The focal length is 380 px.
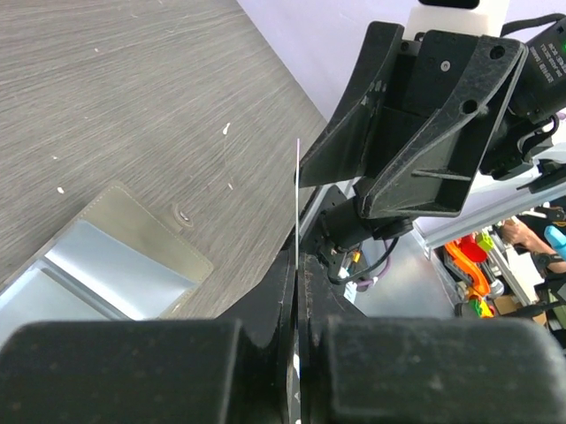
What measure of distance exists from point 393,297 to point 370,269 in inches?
4.05

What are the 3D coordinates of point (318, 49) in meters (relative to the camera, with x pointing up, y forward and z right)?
(0.305, 0.715, 0.068)

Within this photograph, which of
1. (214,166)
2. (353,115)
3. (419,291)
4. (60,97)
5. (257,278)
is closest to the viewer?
(353,115)

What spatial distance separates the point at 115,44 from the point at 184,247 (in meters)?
0.257

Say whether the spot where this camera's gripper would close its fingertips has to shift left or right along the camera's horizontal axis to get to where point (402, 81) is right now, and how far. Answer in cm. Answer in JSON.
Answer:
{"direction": "right", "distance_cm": 7.3}

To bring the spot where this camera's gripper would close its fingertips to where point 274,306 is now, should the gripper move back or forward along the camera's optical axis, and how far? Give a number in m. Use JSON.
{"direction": "back", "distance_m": 0.059}

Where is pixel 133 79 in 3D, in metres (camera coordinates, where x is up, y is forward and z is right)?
(0.143, 0.416, -0.159)

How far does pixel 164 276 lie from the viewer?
0.925ft

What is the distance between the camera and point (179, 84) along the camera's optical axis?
1.535ft

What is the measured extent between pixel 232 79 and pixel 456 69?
400 millimetres

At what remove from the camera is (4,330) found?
0.761ft

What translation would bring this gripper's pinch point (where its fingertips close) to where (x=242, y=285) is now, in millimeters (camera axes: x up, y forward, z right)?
(-58, 251, -45)

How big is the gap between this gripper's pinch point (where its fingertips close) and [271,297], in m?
0.054

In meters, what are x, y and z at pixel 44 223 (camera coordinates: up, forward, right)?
(-0.009, 0.286, -0.174)

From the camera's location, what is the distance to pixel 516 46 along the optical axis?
18.8 centimetres

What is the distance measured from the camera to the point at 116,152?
35.9cm

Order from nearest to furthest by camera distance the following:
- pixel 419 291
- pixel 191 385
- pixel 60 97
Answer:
pixel 191 385
pixel 60 97
pixel 419 291

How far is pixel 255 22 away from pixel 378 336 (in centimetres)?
78.1

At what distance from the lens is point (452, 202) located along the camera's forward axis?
0.728 feet

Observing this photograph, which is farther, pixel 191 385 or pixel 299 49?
pixel 299 49

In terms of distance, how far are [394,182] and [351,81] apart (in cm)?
8.5

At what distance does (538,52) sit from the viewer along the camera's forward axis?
25.2 cm

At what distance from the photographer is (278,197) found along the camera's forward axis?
1.685 feet

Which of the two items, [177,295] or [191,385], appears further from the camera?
[177,295]

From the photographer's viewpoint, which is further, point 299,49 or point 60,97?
point 299,49

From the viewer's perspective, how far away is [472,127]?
0.211 m
